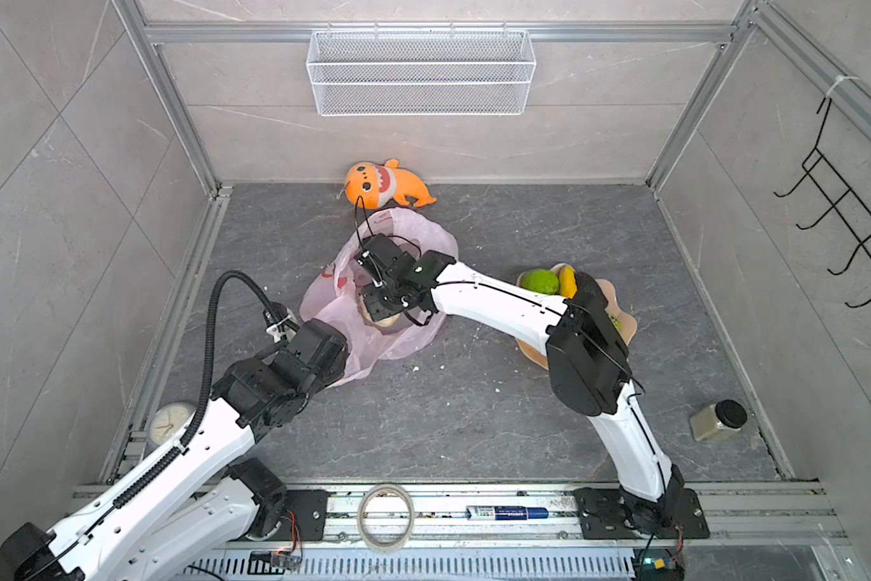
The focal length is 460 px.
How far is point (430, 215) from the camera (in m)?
1.168
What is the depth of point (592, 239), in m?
1.119
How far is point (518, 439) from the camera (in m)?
0.829
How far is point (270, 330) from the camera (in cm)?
70.1
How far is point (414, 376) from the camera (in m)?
0.903
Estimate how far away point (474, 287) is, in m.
0.618
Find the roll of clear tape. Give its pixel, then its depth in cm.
(384, 486), 76.4 cm
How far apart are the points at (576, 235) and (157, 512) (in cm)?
96.8
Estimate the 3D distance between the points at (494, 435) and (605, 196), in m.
0.688
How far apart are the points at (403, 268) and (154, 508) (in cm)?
41.2
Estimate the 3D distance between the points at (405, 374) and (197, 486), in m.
0.469
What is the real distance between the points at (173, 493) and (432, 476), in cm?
46.3
